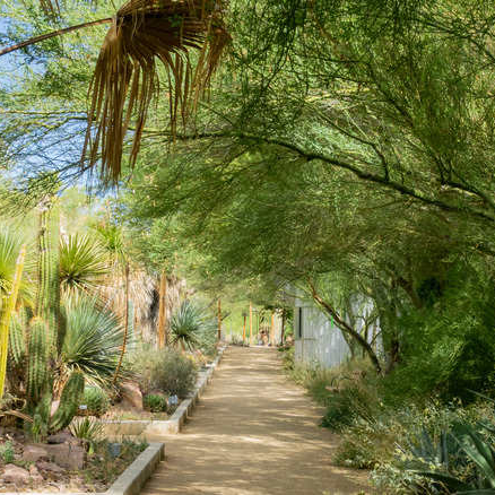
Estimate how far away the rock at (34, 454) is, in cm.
943.8
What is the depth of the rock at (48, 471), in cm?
894.5
